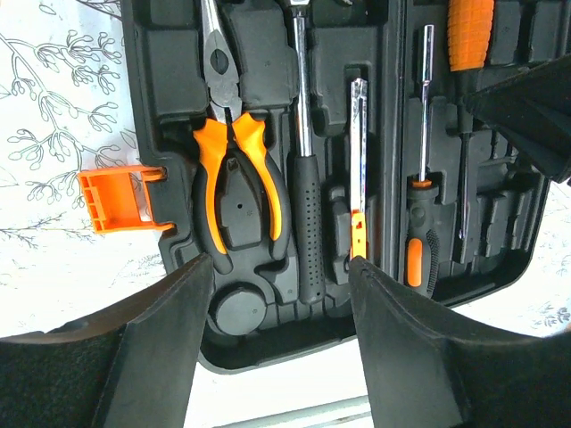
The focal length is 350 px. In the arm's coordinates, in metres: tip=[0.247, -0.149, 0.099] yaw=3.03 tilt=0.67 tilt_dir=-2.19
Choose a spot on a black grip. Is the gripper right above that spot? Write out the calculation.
Black grip: at (308, 205)
Going straight down, the gripper lands at: (240, 217)
Gap right in the picture: about 0.043 m
Gap up in the picture: about 0.004 m
Picture right, in the arm's axes = (cos(yaw), sin(yaw)) = (cos(3.03), sin(3.03)) = (-0.994, 0.111)
Picture up, in the arm's axes = (-sin(yaw), cos(yaw)) = (-0.111, -0.994)
Move = gap right * picture right + gap up * picture up = 0.043 * (-0.994, 0.111) + 0.004 * (-0.111, -0.994) = (-0.043, 0.001) m
New position = tip + move = (0.247, -0.149) + (-0.043, 0.001) = (0.204, -0.148) m
Distance to move = sqrt((-0.043)^2 + 0.001^2) = 0.043 m
Lined up (within 0.02 m)? 0.043 >= 0.02, so no
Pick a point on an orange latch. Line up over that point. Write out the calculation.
Orange latch: at (114, 199)
Going straight down, the gripper lands at: (240, 217)
Gap right in the picture: about -0.070 m
Gap up in the picture: about 0.013 m
Picture right, in the arm's axes = (cos(yaw), sin(yaw)) = (cos(3.03), sin(3.03)) = (-0.994, 0.111)
Picture up, in the arm's axes = (-sin(yaw), cos(yaw)) = (-0.111, -0.994)
Move = gap right * picture right + gap up * picture up = -0.070 * (-0.994, 0.111) + 0.013 * (-0.111, -0.994) = (0.068, -0.021) m
New position = tip + move = (0.247, -0.149) + (0.068, -0.021) = (0.315, -0.170) m
Distance to move = sqrt(0.068^2 + (-0.021)^2) = 0.071 m
Lined up before moving (within 0.02 m)? 0.071 >= 0.02, so no
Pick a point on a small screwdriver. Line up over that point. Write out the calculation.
Small screwdriver: at (419, 223)
Going straight down, the gripper lands at: (240, 217)
Gap right in the picture: about 0.127 m
Gap up in the picture: about -0.015 m
Picture right, in the arm's axes = (cos(yaw), sin(yaw)) = (cos(3.03), sin(3.03)) = (-0.994, 0.111)
Picture up, in the arm's axes = (-sin(yaw), cos(yaw)) = (-0.111, -0.994)
Move = gap right * picture right + gap up * picture up = 0.127 * (-0.994, 0.111) + (-0.015) * (-0.111, -0.994) = (-0.125, 0.029) m
New position = tip + move = (0.247, -0.149) + (-0.125, 0.029) = (0.122, -0.120) m
Distance to move = sqrt((-0.125)^2 + 0.029^2) = 0.128 m
Lined up before moving (within 0.02 m)? 0.128 >= 0.02, so no
